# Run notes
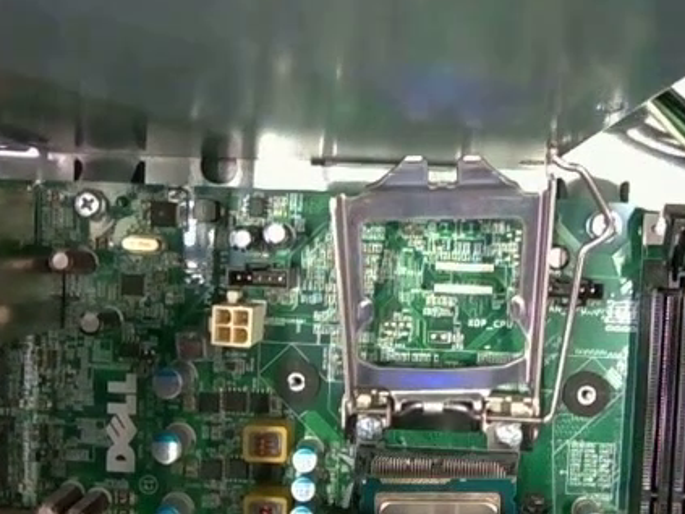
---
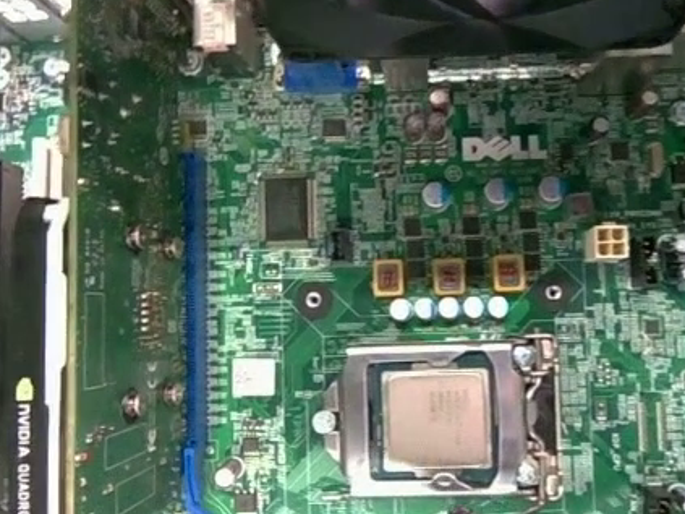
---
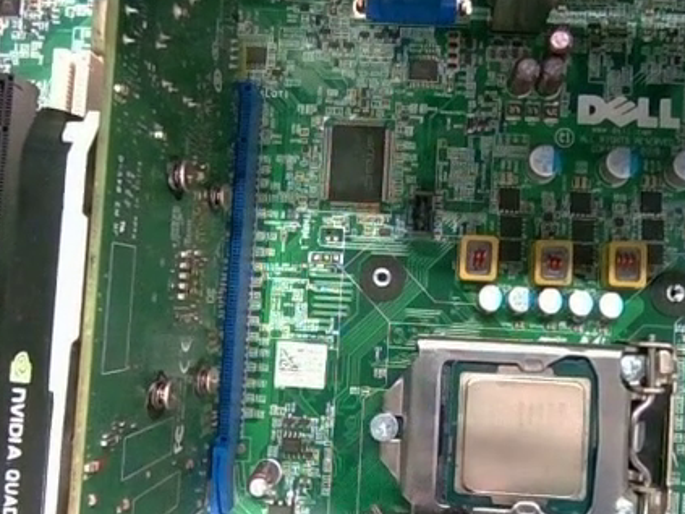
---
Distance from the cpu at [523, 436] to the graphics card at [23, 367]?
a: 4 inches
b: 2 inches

a

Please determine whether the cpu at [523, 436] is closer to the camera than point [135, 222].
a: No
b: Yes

a

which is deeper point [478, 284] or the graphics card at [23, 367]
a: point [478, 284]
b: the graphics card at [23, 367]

a

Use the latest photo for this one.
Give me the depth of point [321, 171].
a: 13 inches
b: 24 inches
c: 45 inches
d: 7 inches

d

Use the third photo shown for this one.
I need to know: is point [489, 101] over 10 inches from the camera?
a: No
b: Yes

a

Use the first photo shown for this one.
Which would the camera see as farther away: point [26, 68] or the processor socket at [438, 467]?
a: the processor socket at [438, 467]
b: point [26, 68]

a

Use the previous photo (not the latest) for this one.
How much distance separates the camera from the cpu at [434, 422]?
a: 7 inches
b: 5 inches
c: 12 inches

a

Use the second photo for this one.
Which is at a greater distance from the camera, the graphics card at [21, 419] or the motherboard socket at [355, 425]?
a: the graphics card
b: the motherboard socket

b

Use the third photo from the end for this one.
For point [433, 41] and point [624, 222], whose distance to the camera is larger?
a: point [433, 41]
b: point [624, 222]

b

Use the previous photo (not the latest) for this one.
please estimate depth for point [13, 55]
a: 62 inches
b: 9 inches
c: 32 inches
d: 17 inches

b

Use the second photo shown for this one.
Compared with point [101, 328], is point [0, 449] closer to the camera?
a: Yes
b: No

b

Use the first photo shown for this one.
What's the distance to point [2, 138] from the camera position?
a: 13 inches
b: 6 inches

b

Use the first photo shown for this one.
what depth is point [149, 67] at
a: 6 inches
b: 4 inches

b

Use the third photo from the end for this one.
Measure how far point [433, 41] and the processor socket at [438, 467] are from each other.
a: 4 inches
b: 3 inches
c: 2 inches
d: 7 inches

a

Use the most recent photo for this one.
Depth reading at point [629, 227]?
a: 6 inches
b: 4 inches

a

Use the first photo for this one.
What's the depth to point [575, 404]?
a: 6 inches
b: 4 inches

a

